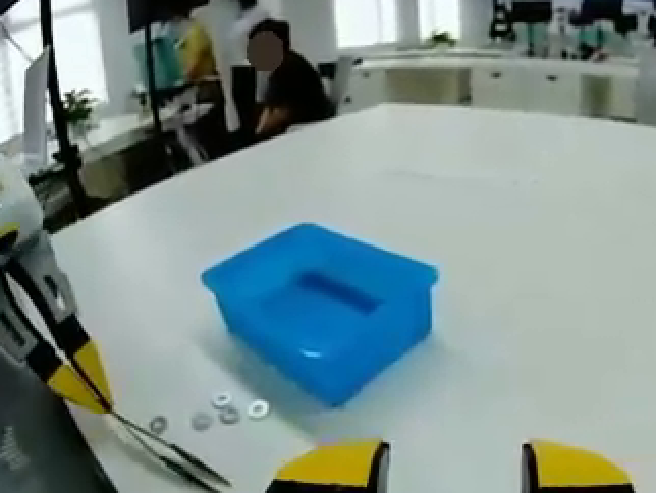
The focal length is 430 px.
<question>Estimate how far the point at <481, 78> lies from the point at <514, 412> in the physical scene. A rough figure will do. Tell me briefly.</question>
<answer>Just about 2.8 m.</answer>
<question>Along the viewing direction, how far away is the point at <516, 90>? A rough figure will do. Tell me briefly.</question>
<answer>About 2.4 m.</answer>
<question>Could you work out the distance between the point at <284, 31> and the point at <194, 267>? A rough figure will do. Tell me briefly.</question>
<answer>My estimate is 2.0 m.</answer>
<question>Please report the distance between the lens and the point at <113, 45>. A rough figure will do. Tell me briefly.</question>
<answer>I'd estimate 3.7 m.</answer>
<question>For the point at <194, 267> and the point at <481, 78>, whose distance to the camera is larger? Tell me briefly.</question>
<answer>I'd go with the point at <481, 78>.</answer>
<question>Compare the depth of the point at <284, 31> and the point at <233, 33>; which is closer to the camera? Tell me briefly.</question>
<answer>The point at <284, 31> is the nearer one.</answer>
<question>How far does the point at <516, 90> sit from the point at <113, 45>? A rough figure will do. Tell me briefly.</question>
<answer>Best guess: 3.8 m.</answer>
